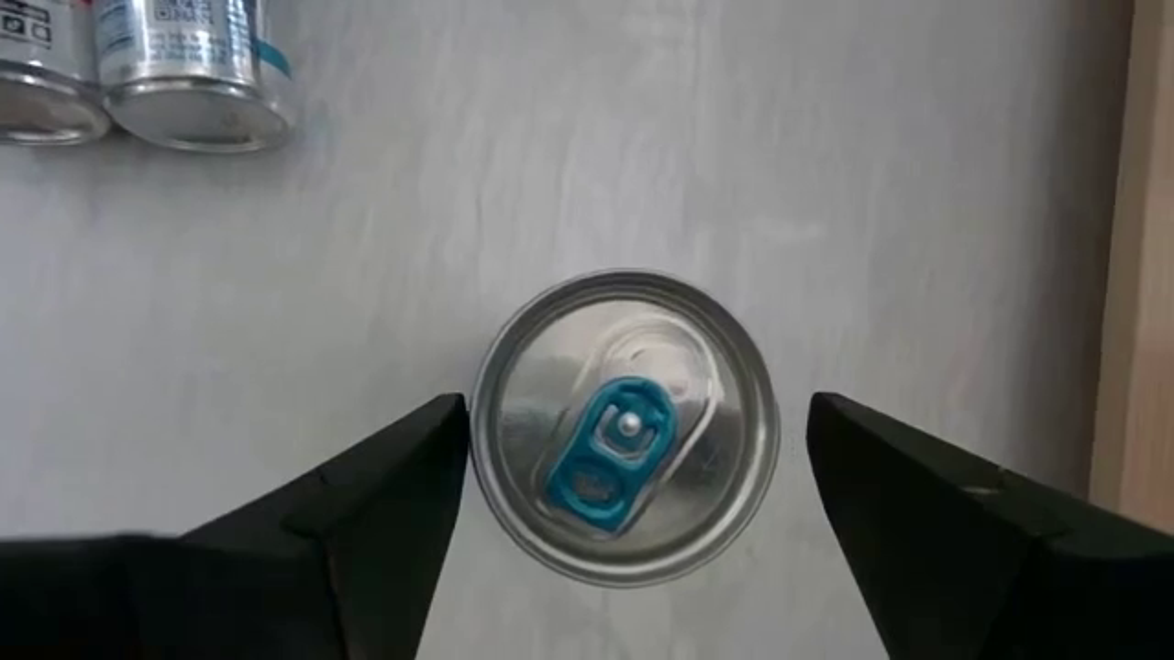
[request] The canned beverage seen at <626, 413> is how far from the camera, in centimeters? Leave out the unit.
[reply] 9.7
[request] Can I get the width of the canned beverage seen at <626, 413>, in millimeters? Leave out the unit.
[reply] 52
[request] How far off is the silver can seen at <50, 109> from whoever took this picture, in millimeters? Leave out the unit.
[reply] 175
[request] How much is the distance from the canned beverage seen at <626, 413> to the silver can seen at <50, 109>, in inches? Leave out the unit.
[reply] 7.8
